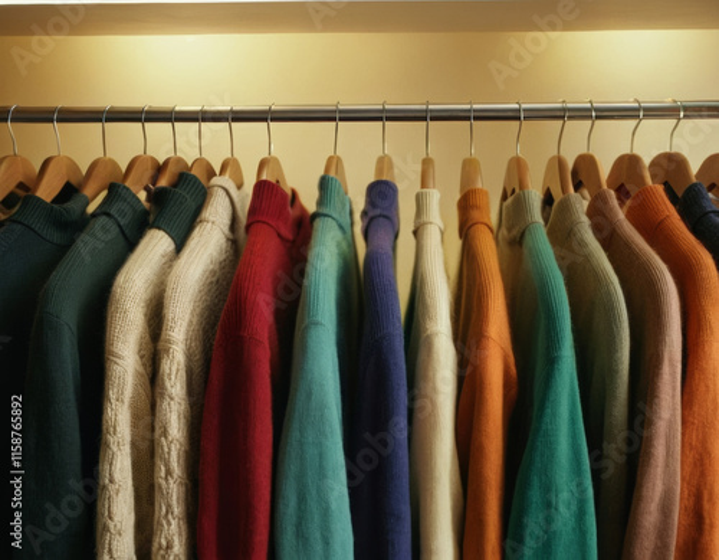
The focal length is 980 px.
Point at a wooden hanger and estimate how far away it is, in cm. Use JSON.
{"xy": [629, 169], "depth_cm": 159.0}
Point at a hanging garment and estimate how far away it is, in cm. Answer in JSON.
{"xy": [483, 379], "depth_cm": 127.1}
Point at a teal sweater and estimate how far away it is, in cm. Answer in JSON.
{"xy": [72, 382], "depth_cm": 124.9}
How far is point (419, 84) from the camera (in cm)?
215.1
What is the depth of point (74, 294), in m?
1.282
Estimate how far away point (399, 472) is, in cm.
123.7
